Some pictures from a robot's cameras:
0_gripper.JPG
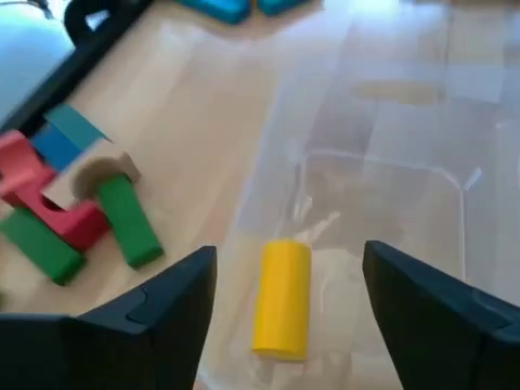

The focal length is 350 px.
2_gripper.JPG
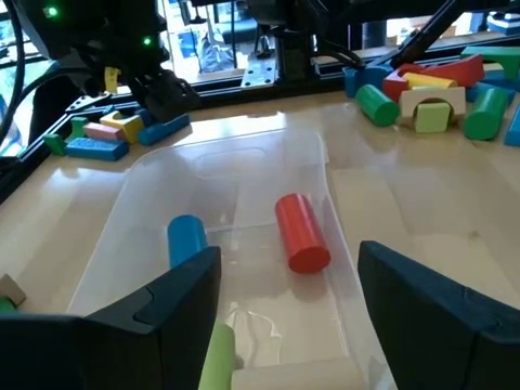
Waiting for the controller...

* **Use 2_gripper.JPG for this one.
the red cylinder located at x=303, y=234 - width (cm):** 2.8
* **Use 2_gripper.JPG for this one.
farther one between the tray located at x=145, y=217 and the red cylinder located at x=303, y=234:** tray
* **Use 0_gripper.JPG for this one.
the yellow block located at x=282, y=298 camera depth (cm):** 19.0
